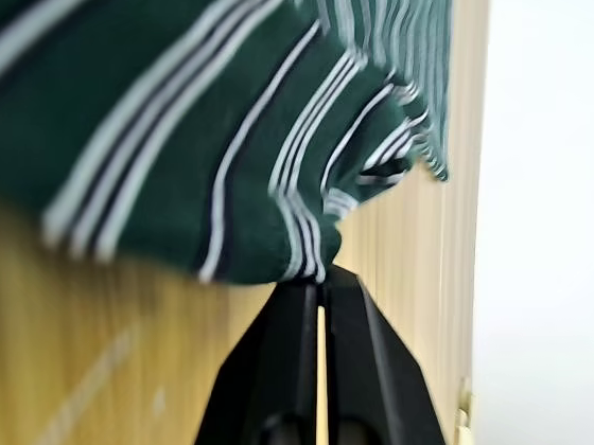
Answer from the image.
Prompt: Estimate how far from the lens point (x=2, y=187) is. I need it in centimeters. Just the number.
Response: 5.7

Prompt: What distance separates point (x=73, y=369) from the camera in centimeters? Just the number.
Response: 6.7

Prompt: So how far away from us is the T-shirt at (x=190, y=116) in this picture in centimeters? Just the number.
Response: 8.4

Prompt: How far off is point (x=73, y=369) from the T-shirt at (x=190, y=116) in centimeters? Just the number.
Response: 6.5

